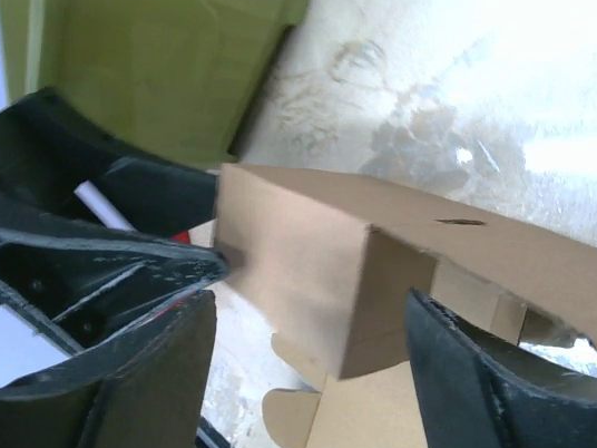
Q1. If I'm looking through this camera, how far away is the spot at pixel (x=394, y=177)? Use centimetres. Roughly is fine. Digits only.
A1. 26

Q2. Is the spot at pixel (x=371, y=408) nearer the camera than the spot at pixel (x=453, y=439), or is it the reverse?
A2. spot at pixel (x=453, y=439)

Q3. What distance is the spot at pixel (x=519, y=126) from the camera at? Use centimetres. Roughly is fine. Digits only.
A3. 20

